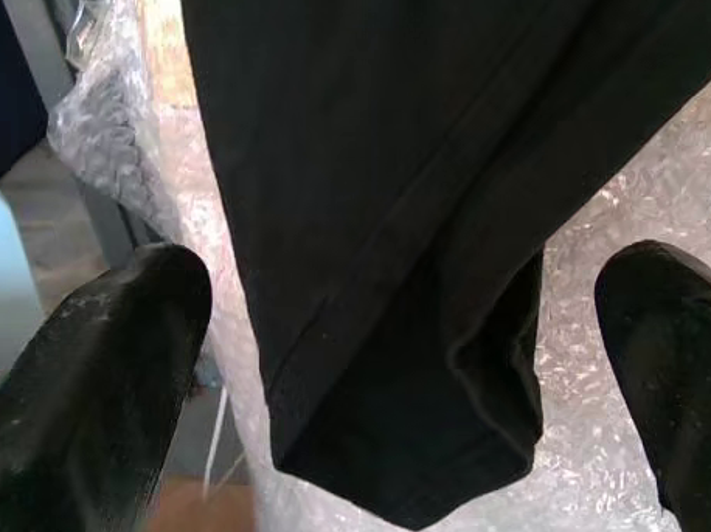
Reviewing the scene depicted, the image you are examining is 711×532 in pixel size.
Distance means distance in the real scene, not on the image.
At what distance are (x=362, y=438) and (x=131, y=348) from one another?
126 millimetres

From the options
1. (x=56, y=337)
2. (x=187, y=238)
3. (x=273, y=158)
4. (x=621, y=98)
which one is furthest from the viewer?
(x=187, y=238)

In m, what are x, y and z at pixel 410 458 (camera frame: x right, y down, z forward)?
(0.017, 0.058, 0.192)

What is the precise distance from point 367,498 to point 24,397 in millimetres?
164

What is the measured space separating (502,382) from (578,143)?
69mm

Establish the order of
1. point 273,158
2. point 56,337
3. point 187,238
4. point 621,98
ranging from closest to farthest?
point 56,337 → point 621,98 → point 273,158 → point 187,238

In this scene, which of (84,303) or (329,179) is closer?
(84,303)

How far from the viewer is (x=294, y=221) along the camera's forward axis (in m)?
0.16

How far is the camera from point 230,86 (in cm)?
16.8

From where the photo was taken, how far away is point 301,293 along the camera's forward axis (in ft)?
0.56

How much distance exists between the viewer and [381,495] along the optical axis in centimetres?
20.6

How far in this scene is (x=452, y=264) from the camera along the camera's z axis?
0.14 meters

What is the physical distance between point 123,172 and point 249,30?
12.0 centimetres

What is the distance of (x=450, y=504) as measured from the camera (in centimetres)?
21.1

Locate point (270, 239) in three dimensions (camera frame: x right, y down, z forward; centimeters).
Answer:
(-2.3, -0.7, 17.2)

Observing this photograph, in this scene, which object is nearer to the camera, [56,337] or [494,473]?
[56,337]

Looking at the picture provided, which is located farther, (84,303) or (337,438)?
(337,438)

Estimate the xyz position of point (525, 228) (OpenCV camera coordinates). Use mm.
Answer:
(36, -8, 134)

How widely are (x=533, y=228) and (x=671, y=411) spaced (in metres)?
0.06

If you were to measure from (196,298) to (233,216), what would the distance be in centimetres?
8.5

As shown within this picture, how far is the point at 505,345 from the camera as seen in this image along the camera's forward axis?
0.520ft

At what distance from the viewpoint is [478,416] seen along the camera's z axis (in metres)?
0.17

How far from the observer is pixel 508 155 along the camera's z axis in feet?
0.43
